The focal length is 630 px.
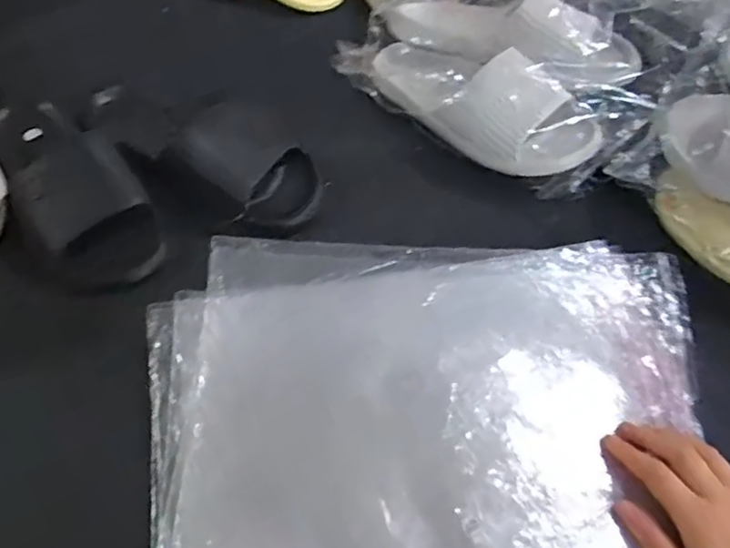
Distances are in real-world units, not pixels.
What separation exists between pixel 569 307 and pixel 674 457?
0.453 feet

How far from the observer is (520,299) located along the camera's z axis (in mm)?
527

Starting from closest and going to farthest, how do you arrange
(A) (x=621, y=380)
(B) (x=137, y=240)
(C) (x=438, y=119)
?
(A) (x=621, y=380) → (B) (x=137, y=240) → (C) (x=438, y=119)

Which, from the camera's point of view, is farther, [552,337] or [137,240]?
[137,240]

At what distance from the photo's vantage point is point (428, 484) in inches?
18.06

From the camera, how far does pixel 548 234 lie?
611mm

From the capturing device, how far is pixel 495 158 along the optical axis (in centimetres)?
61.5

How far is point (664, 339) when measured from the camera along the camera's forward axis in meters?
0.510

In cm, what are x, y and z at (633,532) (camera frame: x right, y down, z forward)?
(18.6, 17.9, 44.0)

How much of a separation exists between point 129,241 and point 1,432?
21.2 cm

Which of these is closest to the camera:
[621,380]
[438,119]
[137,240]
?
[621,380]

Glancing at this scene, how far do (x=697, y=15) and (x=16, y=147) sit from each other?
698 mm

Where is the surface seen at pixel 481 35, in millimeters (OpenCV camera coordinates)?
(121, -248, 658)

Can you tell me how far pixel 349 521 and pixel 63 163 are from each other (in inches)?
15.88

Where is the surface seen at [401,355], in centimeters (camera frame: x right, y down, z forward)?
(2.9, 6.5, 50.2)

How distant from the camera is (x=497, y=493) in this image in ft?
1.484

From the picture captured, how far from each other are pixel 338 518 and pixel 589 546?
17.4cm

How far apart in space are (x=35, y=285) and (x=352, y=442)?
1.181 feet

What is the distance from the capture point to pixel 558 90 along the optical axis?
61.8 centimetres

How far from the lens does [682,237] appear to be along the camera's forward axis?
569 millimetres

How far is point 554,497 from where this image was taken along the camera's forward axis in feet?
1.487

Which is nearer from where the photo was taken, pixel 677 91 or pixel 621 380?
pixel 621 380
